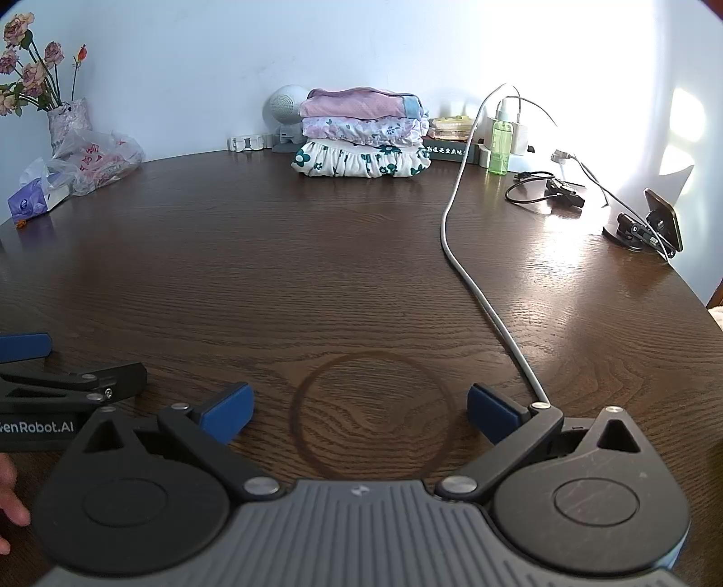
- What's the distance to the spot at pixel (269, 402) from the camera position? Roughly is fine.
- Approximately 16 cm.
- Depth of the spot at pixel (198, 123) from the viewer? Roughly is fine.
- Approximately 62 cm.
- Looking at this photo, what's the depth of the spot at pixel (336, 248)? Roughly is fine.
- The spot at pixel (336, 248) sits about 28 cm away.
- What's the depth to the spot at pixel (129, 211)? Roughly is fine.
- Estimated at 39 cm.
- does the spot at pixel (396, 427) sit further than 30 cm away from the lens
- No.
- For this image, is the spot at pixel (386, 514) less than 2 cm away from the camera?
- No.
